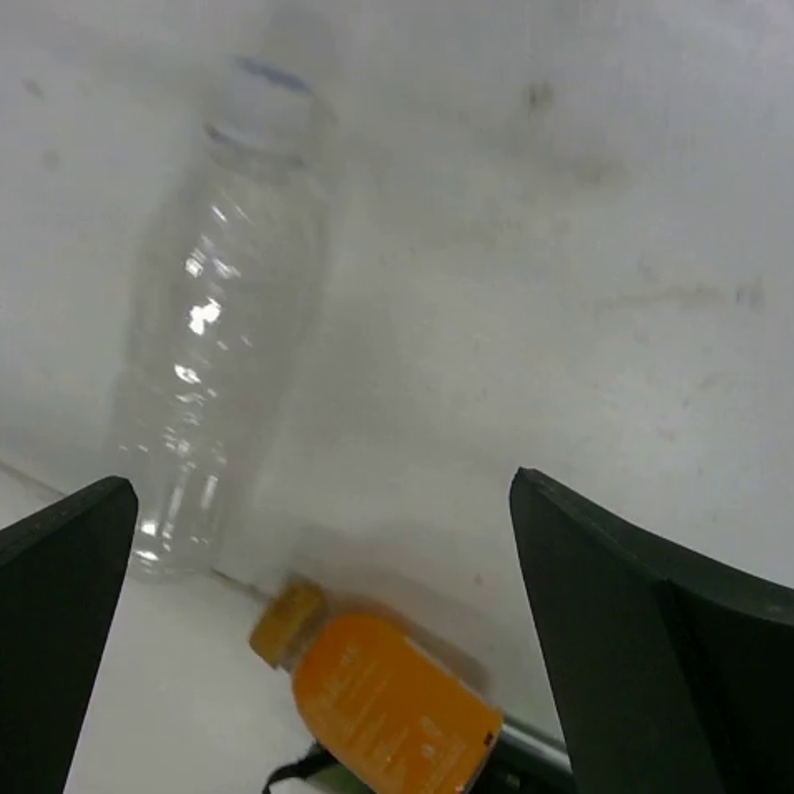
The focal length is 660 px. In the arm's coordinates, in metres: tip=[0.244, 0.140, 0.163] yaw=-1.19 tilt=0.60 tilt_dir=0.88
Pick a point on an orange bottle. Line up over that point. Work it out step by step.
Orange bottle: pixel (386, 710)
Going straight down, the gripper lands at: (434, 342)
Offset right in the image ≈ -0.008 m
Offset up in the image ≈ -0.158 m
Image right, in the arm's axes = (cos(yaw), sin(yaw)) = (cos(-1.19), sin(-1.19)) = (0.372, -0.928)
Image up, in the arm's axes = (-sin(yaw), cos(yaw)) = (0.928, 0.372)
Move = offset right × image right + offset up × image up = -0.008 × (0.372, -0.928) + (-0.158) × (0.928, 0.372) = (-0.150, -0.051) m
Goal = tip + move = (0.244, 0.140) + (-0.150, -0.051) = (0.094, 0.089) m
Length of the move = √((-0.150)² + (-0.051)²) = 0.158 m
Lined up before moving (within 0.02 m)? 0.158 ≥ 0.02, so no
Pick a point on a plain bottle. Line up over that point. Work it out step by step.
Plain bottle: pixel (228, 286)
Going straight down, the gripper lands at: (434, 342)
Offset right in the image ≈ -0.089 m
Offset up in the image ≈ 0.020 m
Image right, in the arm's axes = (cos(yaw), sin(yaw)) = (cos(-1.19), sin(-1.19)) = (0.372, -0.928)
Image up, in the arm's axes = (-sin(yaw), cos(yaw)) = (0.928, 0.372)
Move = offset right × image right + offset up × image up = -0.089 × (0.372, -0.928) + 0.020 × (0.928, 0.372) = (-0.015, 0.090) m
Goal = tip + move = (0.244, 0.140) + (-0.015, 0.090) = (0.229, 0.230) m
Length of the move = √((-0.015)² + 0.090²) = 0.091 m
Lined up before moving (within 0.02 m)? 0.091 ≥ 0.02, so no
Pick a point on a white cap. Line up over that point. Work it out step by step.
White cap: pixel (264, 108)
Going straight down, the gripper lands at: (434, 342)
Offset right in the image ≈ -0.065 m
Offset up in the image ≈ 0.088 m
Image right, in the arm's axes = (cos(yaw), sin(yaw)) = (cos(-1.19), sin(-1.19)) = (0.372, -0.928)
Image up, in the arm's axes = (-sin(yaw), cos(yaw)) = (0.928, 0.372)
Move = offset right × image right + offset up × image up = -0.065 × (0.372, -0.928) + 0.088 × (0.928, 0.372) = (0.057, 0.093) m
Goal = tip + move = (0.244, 0.140) + (0.057, 0.093) = (0.301, 0.233) m
Length of the move = √(0.057² + 0.093²) = 0.109 m
Lined up before moving (within 0.02 m)? 0.109 ≥ 0.02, so no
